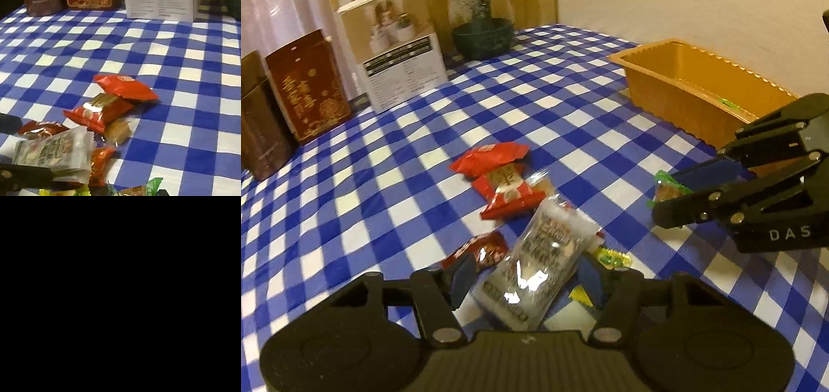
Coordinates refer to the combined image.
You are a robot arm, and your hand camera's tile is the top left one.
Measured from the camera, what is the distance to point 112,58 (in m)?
0.38

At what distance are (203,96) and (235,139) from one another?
71mm

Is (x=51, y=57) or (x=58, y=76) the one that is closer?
(x=58, y=76)

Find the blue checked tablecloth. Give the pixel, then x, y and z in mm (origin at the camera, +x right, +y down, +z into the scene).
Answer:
[203, 73], at (109, -33, 331)

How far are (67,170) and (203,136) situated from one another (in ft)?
0.44

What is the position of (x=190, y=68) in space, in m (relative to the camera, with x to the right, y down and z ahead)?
(0.095, -0.042, 0.344)

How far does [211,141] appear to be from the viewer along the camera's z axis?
239 mm

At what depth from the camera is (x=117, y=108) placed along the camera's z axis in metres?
0.27

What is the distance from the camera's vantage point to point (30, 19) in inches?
22.16

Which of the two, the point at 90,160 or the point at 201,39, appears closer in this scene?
the point at 90,160

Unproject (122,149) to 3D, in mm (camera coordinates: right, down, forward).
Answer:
(2, 49, 244)

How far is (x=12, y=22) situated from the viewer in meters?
0.57

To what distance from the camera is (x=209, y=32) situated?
427 mm

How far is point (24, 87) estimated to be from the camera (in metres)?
0.34

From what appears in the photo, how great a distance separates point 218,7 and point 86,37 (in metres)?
0.30

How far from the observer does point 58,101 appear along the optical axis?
315 mm

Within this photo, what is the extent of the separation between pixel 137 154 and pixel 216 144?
0.08 meters

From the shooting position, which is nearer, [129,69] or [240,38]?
[129,69]
